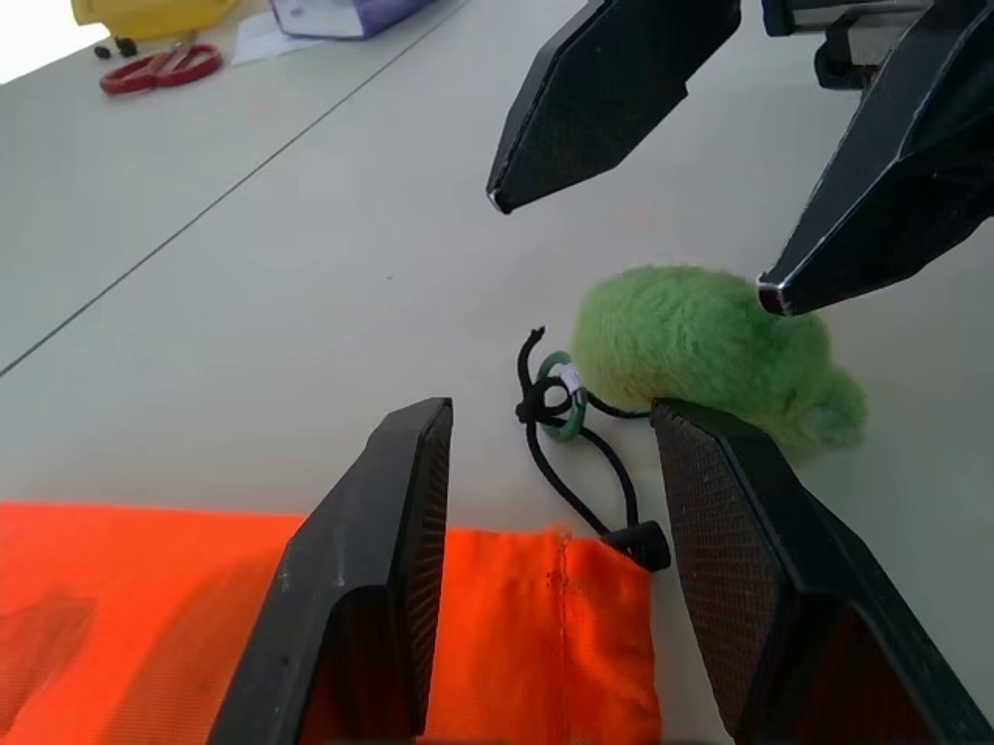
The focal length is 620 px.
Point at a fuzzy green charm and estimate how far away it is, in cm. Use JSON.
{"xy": [663, 332], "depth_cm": 10.5}
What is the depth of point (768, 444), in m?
0.081
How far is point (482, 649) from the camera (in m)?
0.110
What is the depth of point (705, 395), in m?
0.107
